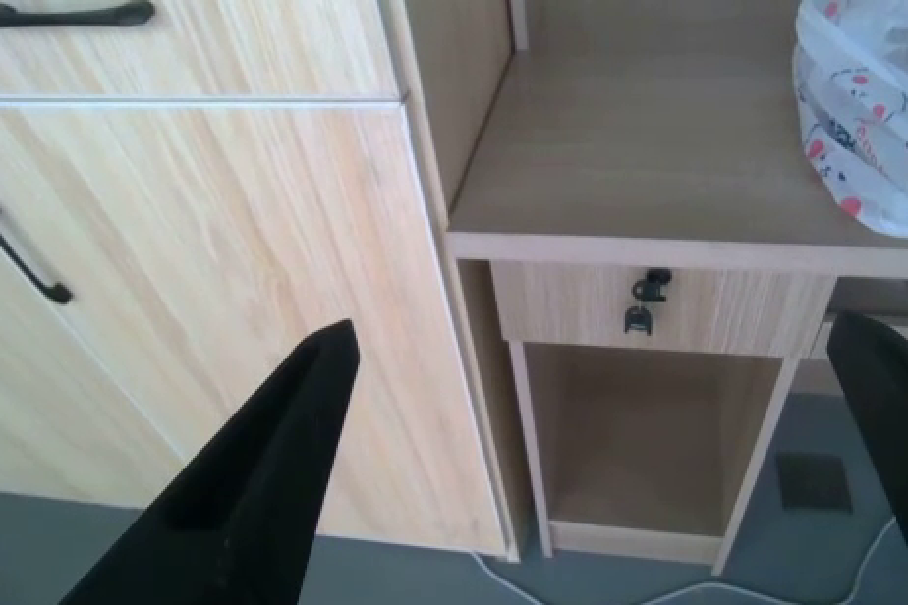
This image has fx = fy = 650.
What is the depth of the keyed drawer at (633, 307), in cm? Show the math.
True size: about 28.1 cm
Edges: (498, 300), (822, 317)
Size in pixels = sqrt((822 - 498)^2 + (317 - 300)^2) = 324 px
Depth = focal length * true size / size in pixels = 650 * 28.1 / 324 = 56.4 cm
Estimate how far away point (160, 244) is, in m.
0.573
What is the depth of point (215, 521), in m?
0.087
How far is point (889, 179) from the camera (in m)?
0.462
